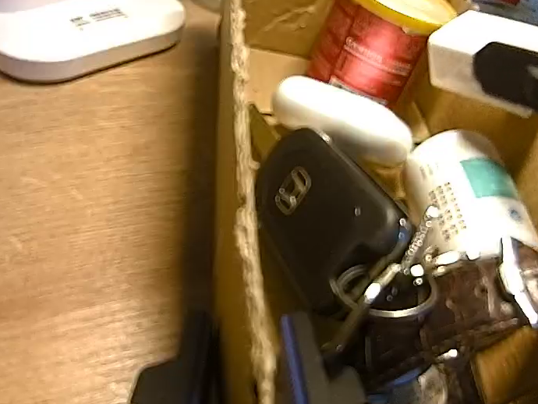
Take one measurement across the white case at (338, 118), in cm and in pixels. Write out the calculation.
True size ≈ 5.5 cm
Edges: (276, 88), (409, 152)
Size in the image = sqrt((409 - 276)^2 + (152 - 88)^2) = 148 px
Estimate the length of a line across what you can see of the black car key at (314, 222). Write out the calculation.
True size ≈ 3.6 cm
Edges: (276, 263), (363, 172)
Size in the image = sqrt((363 - 276)^2 + (263 - 172)^2) = 126 px
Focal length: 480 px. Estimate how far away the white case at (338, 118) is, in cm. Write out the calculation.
Distance from the camera = focal length * true size / size in the image = 480 * 5.5 / 148 = 17.8 cm
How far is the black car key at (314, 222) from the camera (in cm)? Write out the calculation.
Distance from the camera = focal length * true size / size in the image = 480 * 3.6 / 126 = 13.7 cm
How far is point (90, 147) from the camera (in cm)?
17.1
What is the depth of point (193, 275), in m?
0.148
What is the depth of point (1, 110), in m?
0.169
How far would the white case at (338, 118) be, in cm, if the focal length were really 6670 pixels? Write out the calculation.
Distance from the camera = focal length * true size / size in the image = 6670 * 5.5 / 148 = 247.9 cm
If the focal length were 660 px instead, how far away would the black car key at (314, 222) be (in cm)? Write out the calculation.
Distance from the camera = focal length * true size / size in the image = 660 * 3.6 / 126 = 18.9 cm
